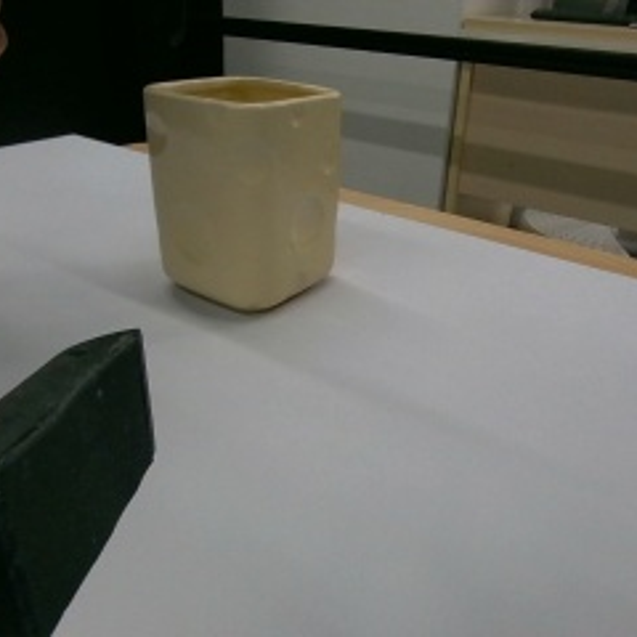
To grasp the cup seen at x=245, y=187, the gripper must open about 3.9 inches.
The cup seen at x=245, y=187 appears at a camera distance of 10.7 inches.
